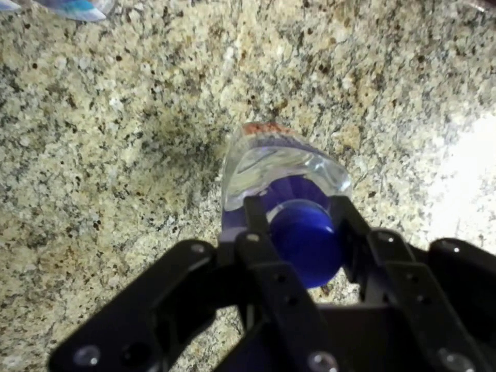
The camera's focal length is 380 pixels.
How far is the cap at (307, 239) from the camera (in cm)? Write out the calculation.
Real size ≈ 3.3 cm
Edges: (283, 208), (334, 273)
Size in the image = √((334 − 283)² + (273 − 208)²) = 83 px
Distance from the camera = focal length × real size / size in the image = 380 × 3.3 / 83 = 15.1 cm
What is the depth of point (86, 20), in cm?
32.2
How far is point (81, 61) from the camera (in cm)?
34.1
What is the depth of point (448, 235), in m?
0.393
